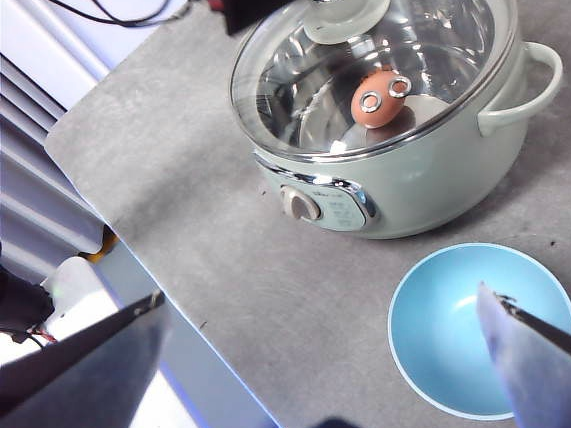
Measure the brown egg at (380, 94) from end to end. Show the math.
Real size ≈ 4.5 cm
Opposite edges: (365, 126), (392, 72)
Size in the image = √((392 − 365)² + (126 − 72)²) = 60 px
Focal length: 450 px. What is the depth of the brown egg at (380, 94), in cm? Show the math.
Distance from the camera = focal length × real size / size in the image = 450 × 4.5 / 60 = 33.8 cm
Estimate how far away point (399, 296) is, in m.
0.335
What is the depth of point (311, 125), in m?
0.458
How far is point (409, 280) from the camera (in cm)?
33.9
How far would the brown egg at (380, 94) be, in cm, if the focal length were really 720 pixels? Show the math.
Distance from the camera = focal length × real size / size in the image = 720 × 4.5 / 60 = 54.0 cm
